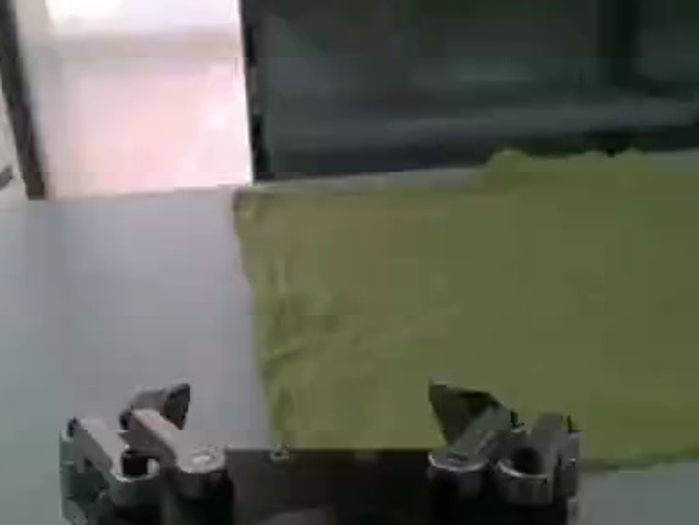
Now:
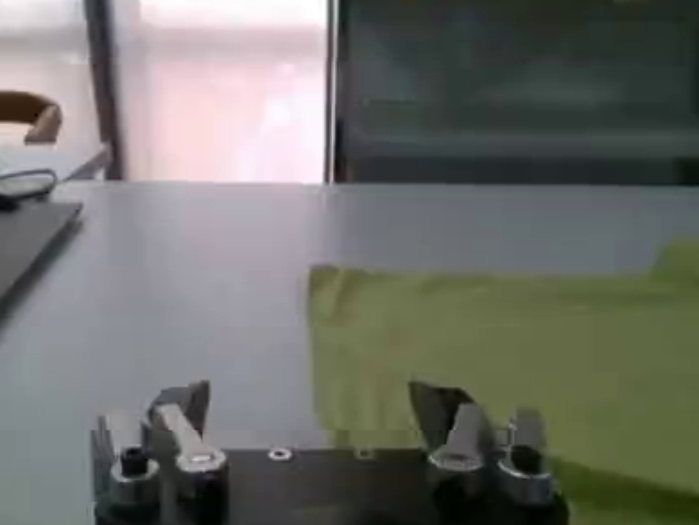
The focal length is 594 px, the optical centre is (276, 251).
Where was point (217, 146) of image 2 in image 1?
[142, 154]
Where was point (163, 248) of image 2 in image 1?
[55, 270]
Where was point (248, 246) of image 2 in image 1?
[148, 259]
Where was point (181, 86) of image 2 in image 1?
[99, 96]
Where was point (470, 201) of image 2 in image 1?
[385, 190]
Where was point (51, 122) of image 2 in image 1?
out of view
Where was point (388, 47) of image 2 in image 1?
[304, 41]
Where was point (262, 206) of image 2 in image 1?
[168, 215]
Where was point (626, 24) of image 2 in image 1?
[533, 3]
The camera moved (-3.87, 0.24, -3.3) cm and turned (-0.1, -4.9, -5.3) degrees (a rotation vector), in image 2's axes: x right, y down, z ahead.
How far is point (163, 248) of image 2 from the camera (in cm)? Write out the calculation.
Same point in image 1: (55, 270)
Lens distortion: small
Corrected for the turn = (55, 270) rotated by (0.1, 4.9, 5.3) degrees = (110, 251)
Disparity in x = 110 - 163 = -53 px
Pixels from centre = 110 - 276 = -166 px
Depth = (focal length * move right - pixels from centre * move ahead) / disparity = (594 * (-3.87) - (-166) * (-3.3)) / (-53) = (-2298.78 - 547.8) / (-53) = -2846.58 / (-53) = 53.7 cm
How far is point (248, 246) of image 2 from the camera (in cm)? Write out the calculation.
Same point in image 1: (148, 259)
Lens distortion: small
Corrected for the turn = (148, 259) rotated by (0.1, 4.9, 5.3) degrees = (200, 248)
Disparity in x = 200 - 248 = -48 px
Pixels from centre = 200 - 276 = -76 px
Depth = (focal length * move right - pixels from centre * move ahead) / disparity = (594 * (-3.87) - (-76) * (-3.3)) / (-48) = (-2298.78 - 250.8) / (-48) = -2549.58 / (-48) = 53.1 cm
